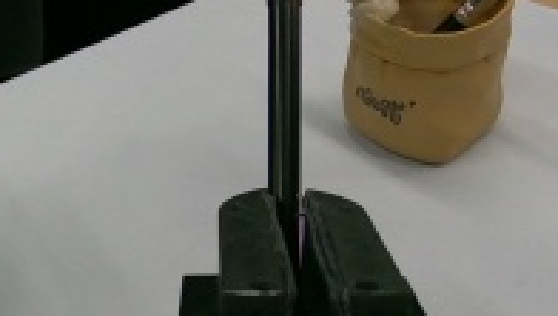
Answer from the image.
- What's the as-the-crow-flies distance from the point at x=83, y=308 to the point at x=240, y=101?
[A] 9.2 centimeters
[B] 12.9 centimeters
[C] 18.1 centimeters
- C
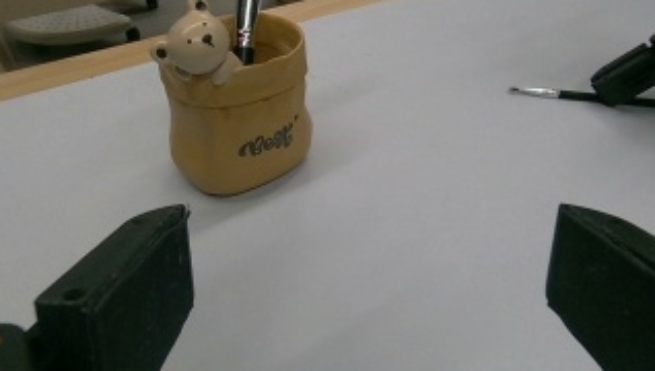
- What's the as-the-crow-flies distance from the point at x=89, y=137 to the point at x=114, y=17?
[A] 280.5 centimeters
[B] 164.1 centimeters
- B
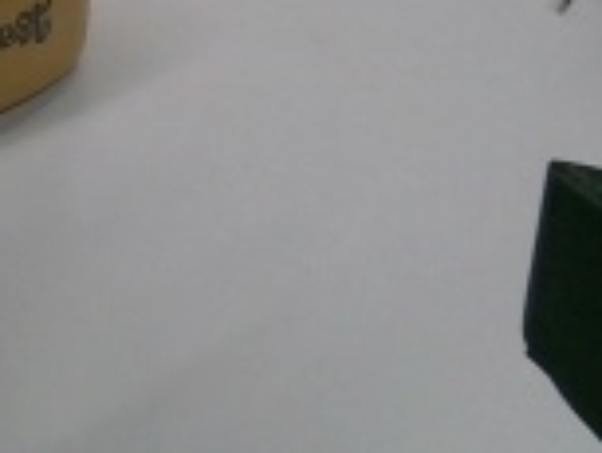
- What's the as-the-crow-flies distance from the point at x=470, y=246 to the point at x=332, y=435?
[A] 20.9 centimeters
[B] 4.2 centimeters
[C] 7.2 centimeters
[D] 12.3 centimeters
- C
